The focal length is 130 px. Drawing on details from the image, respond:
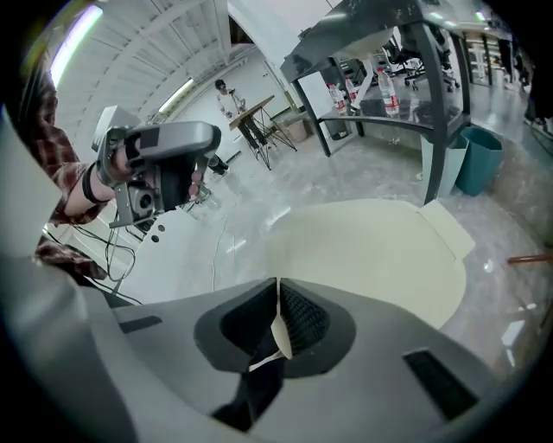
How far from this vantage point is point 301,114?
1.75 m

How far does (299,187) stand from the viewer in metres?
1.11

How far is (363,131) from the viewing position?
1.04 metres

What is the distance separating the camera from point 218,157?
3.30 m

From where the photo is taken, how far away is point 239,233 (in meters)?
1.17

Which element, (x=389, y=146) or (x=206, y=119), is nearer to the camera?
(x=389, y=146)

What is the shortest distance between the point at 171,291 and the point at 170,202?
5.943ft

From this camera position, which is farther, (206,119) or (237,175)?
(206,119)

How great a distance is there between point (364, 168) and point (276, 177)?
91.3 cm

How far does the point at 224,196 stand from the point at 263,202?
1.20m

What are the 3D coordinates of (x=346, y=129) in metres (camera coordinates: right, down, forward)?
(0.736, -0.979, 1.193)

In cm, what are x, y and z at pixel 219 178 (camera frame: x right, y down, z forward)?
(-180.0, -117.0, 361.2)

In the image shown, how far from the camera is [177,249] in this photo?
1546mm

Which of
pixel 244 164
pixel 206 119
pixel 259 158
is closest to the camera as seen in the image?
pixel 259 158

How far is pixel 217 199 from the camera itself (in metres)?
2.32

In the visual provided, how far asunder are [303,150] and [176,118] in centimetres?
494.0

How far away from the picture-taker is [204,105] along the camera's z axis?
321.5 cm
